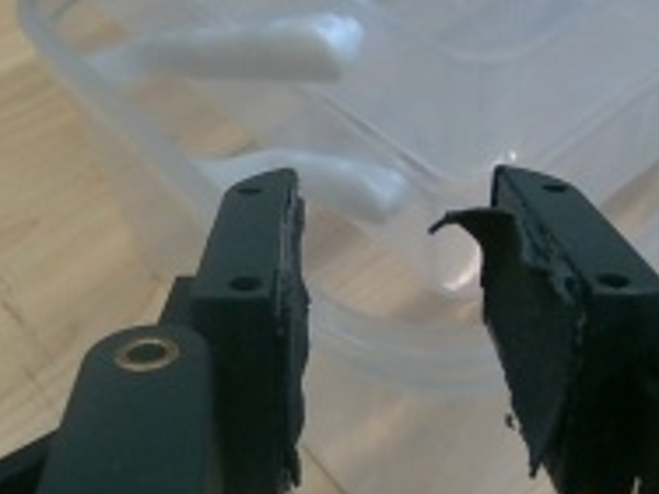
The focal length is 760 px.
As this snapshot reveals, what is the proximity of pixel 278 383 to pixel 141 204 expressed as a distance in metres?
0.18

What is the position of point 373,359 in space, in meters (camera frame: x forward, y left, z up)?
(0.136, -0.008, -0.020)

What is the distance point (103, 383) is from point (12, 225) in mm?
254

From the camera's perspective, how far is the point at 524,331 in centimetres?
9.7

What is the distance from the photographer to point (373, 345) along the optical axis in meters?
0.14

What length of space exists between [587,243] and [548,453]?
2.5cm

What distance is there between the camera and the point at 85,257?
0.29 m

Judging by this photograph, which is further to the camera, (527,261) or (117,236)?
(117,236)

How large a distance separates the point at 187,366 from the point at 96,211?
0.24 m

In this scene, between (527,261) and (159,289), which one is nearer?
(527,261)

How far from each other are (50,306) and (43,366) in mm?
25

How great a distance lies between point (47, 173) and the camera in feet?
1.05

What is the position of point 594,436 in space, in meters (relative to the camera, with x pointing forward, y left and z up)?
(0.084, -0.030, -0.021)

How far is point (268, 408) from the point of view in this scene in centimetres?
8.3

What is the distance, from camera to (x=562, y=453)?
0.280ft

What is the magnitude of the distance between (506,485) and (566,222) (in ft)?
0.40

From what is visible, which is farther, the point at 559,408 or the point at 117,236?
the point at 117,236

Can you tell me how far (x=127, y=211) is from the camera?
0.28 meters

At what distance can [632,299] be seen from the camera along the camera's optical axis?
78mm

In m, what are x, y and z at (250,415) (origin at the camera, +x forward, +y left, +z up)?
(0.084, 0.009, -0.018)

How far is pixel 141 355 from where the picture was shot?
0.08 meters
